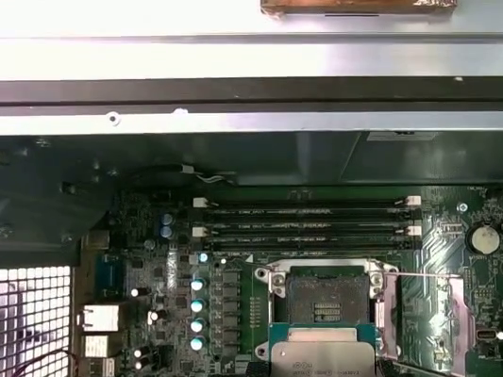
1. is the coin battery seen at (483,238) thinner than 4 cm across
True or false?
True.
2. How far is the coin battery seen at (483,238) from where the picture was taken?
26.5 cm.
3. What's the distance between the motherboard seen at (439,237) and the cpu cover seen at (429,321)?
6.1 cm.
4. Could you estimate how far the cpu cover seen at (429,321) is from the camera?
26.7 cm.
